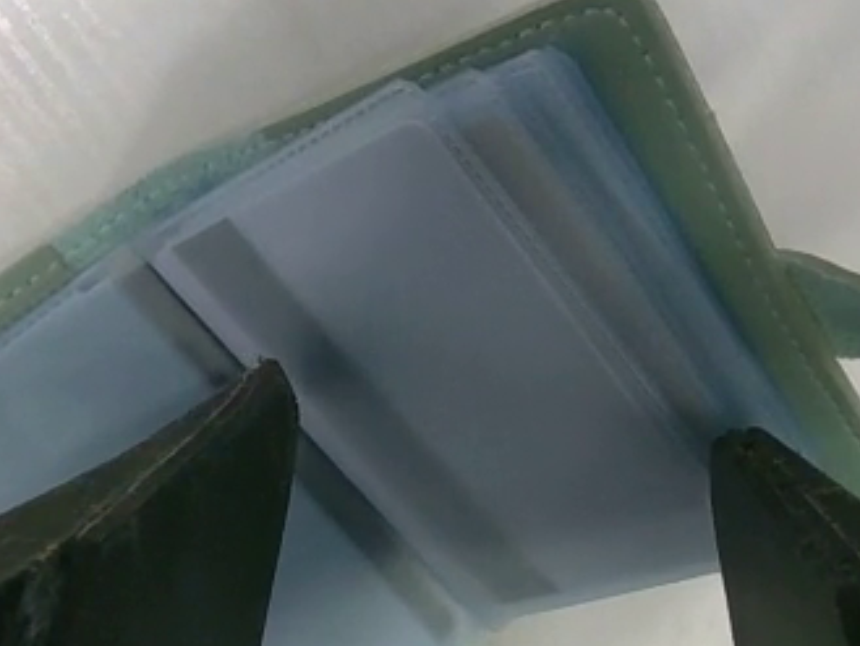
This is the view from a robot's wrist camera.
Where does the wallet sit laterally compared with the fingertips?

Probably 0.1 inches right.

Distance the end effector must still advance to draw even with the wallet?

0.4 inches along the approach axis.

